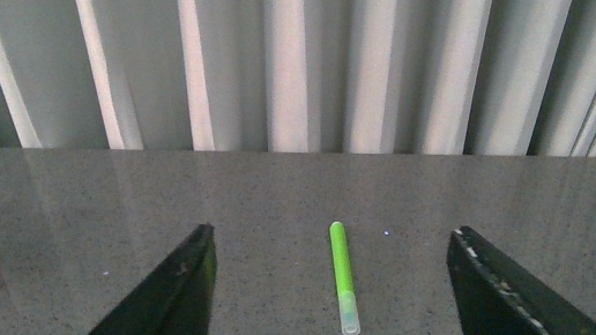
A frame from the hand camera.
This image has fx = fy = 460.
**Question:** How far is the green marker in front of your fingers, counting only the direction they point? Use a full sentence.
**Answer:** Measured along the approach axis, the fingertips are short of the green marker by 229 mm.

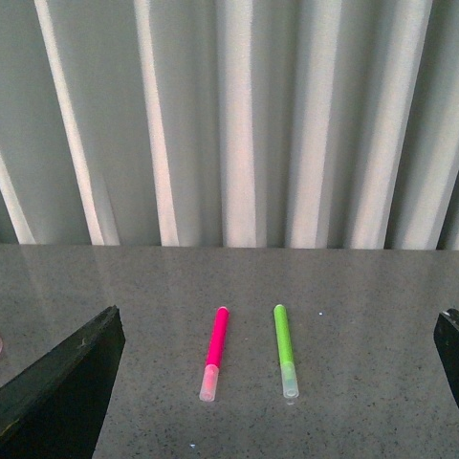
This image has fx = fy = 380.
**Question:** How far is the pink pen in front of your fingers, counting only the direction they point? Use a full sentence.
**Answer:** Measured along the approach axis, the fingertips are short of the pink pen by 240 mm.

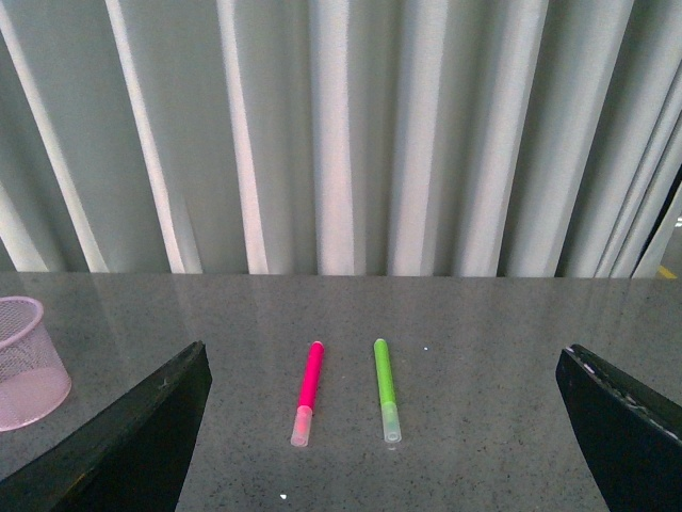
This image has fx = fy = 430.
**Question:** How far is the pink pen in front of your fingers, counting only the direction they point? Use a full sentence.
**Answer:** Measured along the approach axis, the fingertips are short of the pink pen by 237 mm.

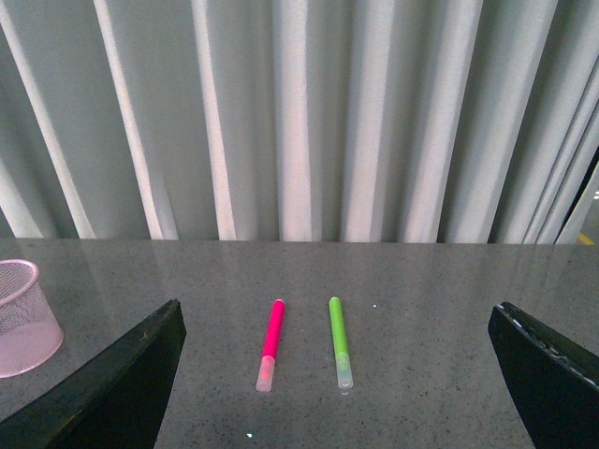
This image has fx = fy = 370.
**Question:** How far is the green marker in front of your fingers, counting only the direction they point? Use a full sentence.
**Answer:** Measured along the approach axis, the fingertips are short of the green marker by 236 mm.

